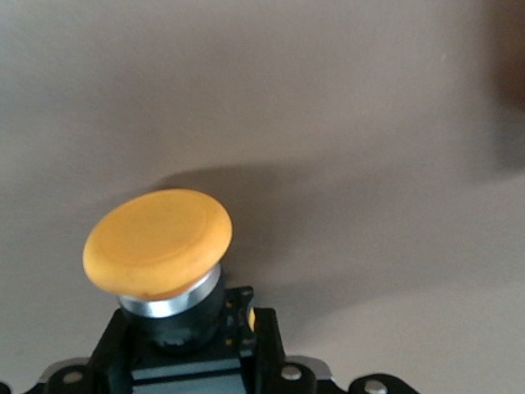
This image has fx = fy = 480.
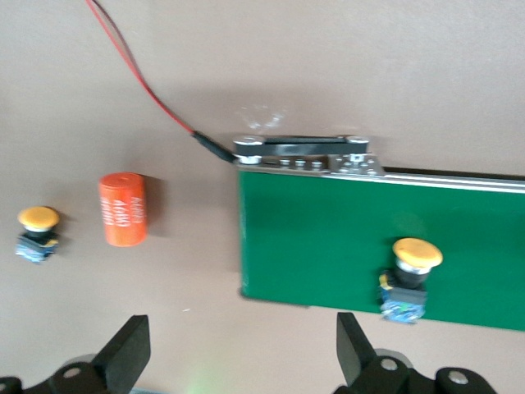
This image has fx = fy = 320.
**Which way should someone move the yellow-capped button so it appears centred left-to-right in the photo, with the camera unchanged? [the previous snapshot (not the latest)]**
Right

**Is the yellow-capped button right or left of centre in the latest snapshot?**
Right

